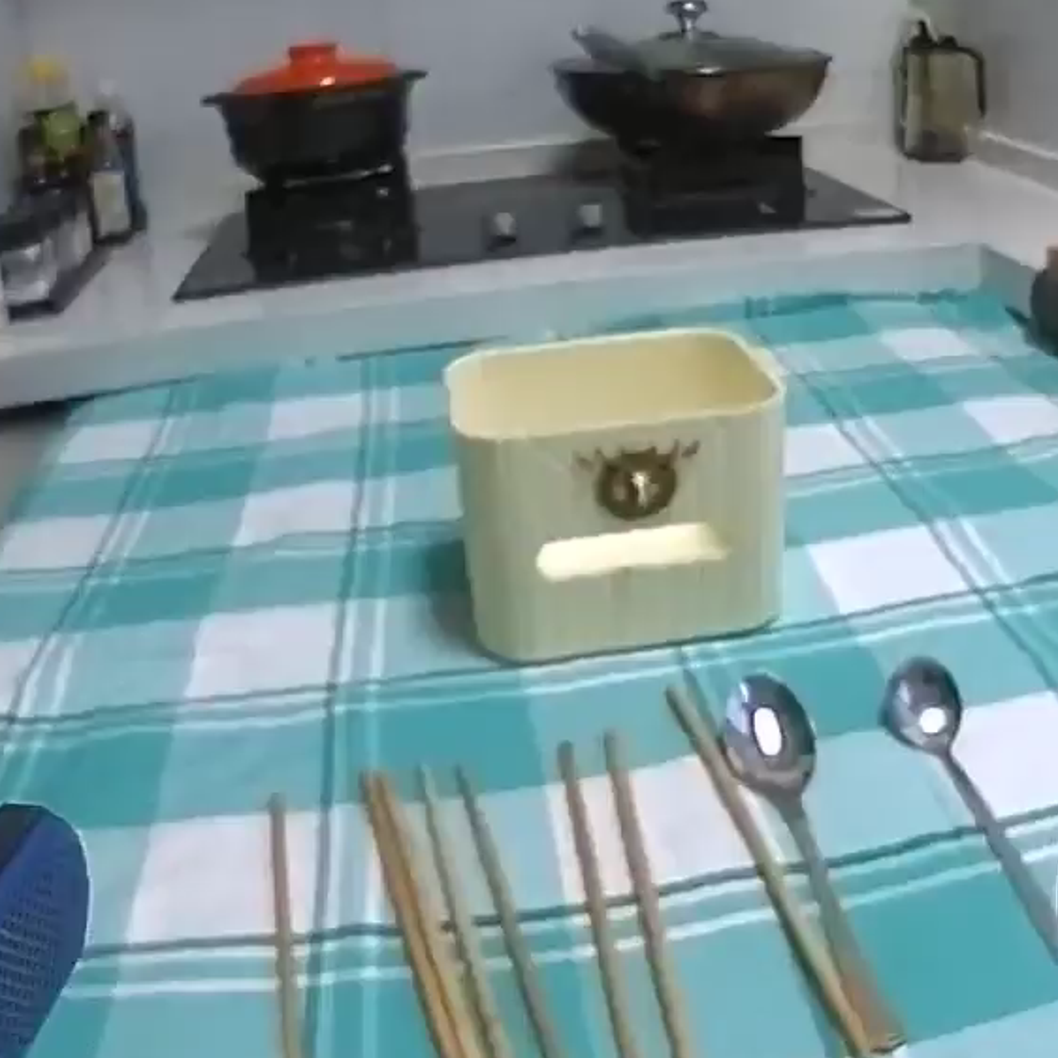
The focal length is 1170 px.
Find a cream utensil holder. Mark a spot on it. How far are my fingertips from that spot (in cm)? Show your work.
Where the fingertips would meet: at (564, 791), depth ≈ 13.1 cm
Cream utensil holder: at (624, 469), depth ≈ 53.8 cm
Ahead = object depth - fingertip depth = 53.8 - 13.1 = 40.7 cm
Right of the fingertips ≈ 2.7 cm
Down from the fingertips ≈ -4.3 cm
Distance = √(ahead² + right² + down²) = √(40.7² + 2.7² + (-4.3)²) = 41.0 cm
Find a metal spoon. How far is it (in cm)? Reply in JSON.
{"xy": [769, 740], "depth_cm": 48.1}
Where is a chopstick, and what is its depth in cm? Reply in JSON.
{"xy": [821, 979], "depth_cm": 37.0}
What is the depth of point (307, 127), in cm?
115.9
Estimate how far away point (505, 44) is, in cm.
146.6
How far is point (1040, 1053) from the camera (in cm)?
33.1
